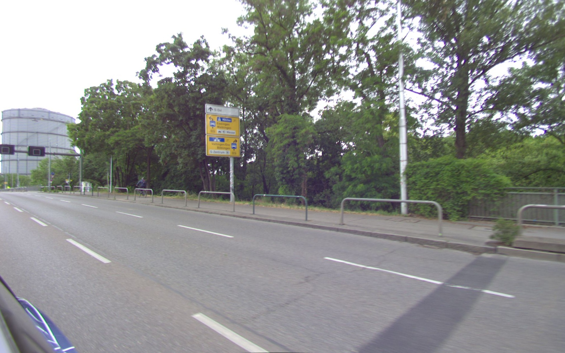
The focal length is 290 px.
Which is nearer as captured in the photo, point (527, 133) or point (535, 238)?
point (535, 238)

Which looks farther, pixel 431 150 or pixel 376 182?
pixel 431 150

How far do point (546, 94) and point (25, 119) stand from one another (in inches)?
1662

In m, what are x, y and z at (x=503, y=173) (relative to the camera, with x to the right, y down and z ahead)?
(7.76, -0.07, 10.12)

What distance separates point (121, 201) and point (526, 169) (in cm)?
2784

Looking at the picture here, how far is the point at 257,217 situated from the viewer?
11952mm

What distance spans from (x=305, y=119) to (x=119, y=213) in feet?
34.7

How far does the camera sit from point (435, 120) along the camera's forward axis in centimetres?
1920

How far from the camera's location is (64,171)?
65176mm

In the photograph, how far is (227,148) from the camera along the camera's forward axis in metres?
19.0

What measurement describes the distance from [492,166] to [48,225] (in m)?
15.3

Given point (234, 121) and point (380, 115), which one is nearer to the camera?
point (380, 115)

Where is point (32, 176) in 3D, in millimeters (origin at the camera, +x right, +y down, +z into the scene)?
(-62554, 239, 74694)

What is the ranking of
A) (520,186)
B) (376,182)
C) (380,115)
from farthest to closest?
(376,182), (380,115), (520,186)

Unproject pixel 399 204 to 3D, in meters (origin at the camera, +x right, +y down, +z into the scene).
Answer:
(6.30, 1.45, 15.21)

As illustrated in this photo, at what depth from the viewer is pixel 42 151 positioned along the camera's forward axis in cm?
4054

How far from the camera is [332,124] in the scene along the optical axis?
28249 millimetres

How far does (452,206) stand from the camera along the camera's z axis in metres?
11.0

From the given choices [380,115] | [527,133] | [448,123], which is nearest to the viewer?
[380,115]

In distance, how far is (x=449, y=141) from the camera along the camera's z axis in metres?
17.2

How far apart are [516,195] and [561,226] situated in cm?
163

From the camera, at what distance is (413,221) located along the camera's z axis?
32.8 ft

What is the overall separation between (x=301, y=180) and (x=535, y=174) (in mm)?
14841
